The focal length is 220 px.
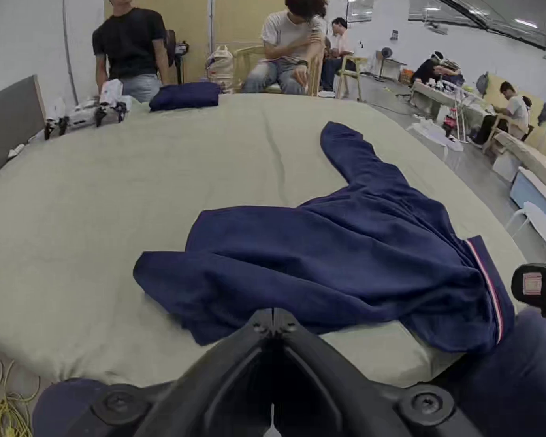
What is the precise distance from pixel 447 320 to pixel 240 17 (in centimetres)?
224.7

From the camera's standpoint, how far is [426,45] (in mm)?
4856

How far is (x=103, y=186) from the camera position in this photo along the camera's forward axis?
0.420 m

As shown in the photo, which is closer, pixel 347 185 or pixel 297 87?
pixel 347 185

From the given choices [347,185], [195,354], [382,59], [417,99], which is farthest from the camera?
[382,59]

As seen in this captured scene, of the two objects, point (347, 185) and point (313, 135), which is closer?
point (347, 185)

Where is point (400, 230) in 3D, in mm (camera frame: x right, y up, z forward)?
(196, -19, 309)

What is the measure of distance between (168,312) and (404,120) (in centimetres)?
335.5

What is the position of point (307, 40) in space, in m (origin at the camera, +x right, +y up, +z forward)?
(0.224, 1.138, 1.129)

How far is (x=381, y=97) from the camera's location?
357.8 cm

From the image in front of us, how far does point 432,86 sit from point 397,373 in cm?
472.0

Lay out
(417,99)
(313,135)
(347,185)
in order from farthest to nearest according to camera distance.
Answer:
(417,99)
(313,135)
(347,185)

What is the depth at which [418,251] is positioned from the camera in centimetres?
27.6

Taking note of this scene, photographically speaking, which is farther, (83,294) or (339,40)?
(339,40)

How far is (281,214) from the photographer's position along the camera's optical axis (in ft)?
1.043

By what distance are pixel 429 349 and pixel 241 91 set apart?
1.357m

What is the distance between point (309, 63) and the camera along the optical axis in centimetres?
106.2

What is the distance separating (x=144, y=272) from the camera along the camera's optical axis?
242 millimetres

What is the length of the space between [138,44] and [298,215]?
4.671ft

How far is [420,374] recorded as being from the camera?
18.7cm

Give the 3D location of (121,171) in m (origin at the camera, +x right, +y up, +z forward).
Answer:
(-0.371, 0.112, 0.461)

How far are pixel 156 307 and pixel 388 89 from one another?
237.26 inches

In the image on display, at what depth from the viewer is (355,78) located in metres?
2.775
